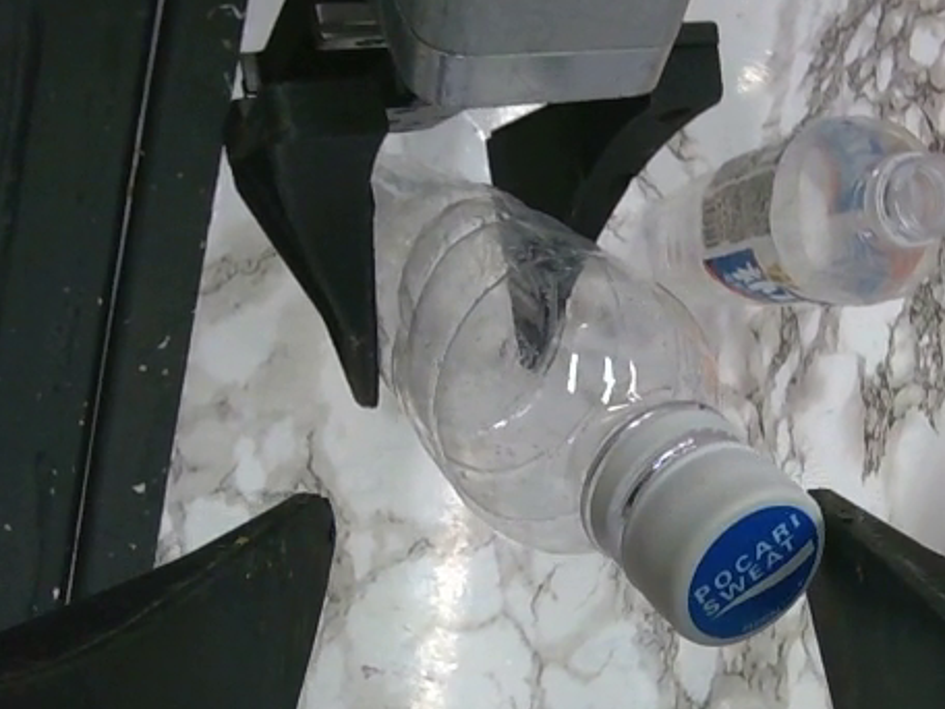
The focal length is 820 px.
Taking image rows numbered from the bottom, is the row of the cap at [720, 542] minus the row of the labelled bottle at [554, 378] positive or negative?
Negative
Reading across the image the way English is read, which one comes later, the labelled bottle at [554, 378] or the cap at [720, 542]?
The cap
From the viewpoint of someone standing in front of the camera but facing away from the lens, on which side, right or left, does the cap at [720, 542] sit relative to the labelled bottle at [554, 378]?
Right
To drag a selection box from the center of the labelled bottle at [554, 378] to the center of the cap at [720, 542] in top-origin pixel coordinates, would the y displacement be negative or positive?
Positive
